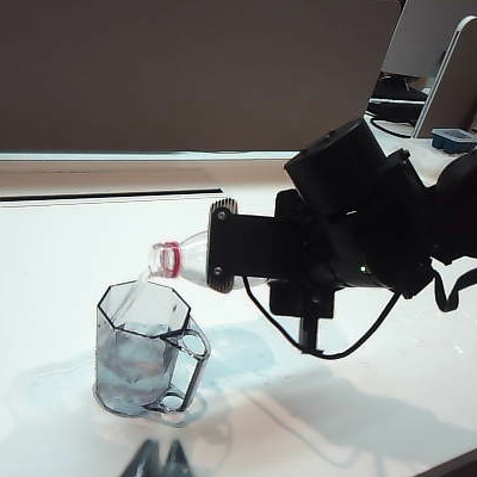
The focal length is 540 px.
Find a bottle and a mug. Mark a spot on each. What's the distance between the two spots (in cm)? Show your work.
Bottle: at (183, 260), depth ≈ 48.1 cm
Mug: at (146, 323), depth ≈ 51.1 cm
Offset across the image ≈ 7.1 cm
Depth offset = 51.1 − 48.1 = 3.0 cm
Straight-line distance = √(offset across the image² + depth offset²) = √(7.1² + 3.0²) = 7.7 cm
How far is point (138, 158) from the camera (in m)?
1.029
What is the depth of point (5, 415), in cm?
47.5
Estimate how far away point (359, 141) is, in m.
0.379
